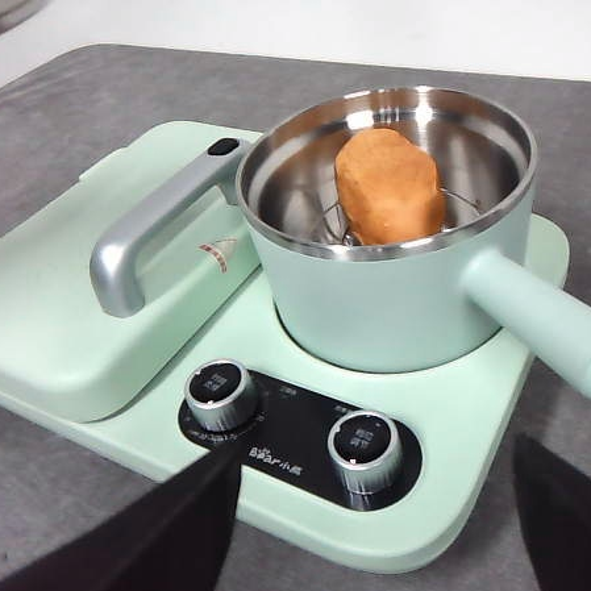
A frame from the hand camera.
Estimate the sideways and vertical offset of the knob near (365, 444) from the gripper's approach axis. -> In gripper coordinates, pointing the fingers straight at the knob near (365, 444) calls for a shift of 0.005 metres to the left and 0.080 metres down.
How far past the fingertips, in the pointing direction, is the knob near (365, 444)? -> Estimated 0.125 metres.
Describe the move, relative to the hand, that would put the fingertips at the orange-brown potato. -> Approximately 0.007 metres to the right, 0.027 metres up and 0.207 metres forward.
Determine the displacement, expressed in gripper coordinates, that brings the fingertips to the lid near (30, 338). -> In the end effector's own frame, reaching the lid near (30, 338) takes a move of 0.188 metres to the left, 0.058 metres down and 0.195 metres forward.
